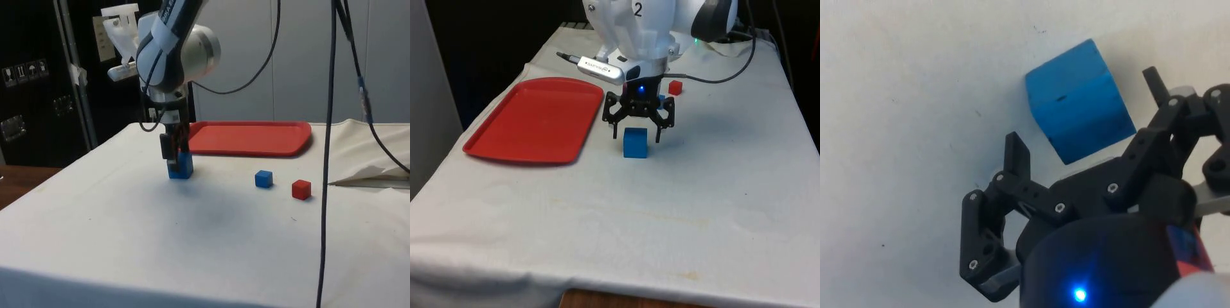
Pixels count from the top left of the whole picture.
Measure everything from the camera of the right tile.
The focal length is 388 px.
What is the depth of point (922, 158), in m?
0.30
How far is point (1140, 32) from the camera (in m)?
0.25
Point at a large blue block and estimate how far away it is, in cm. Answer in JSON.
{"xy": [1078, 103], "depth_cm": 22.1}
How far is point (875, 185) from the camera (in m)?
0.32
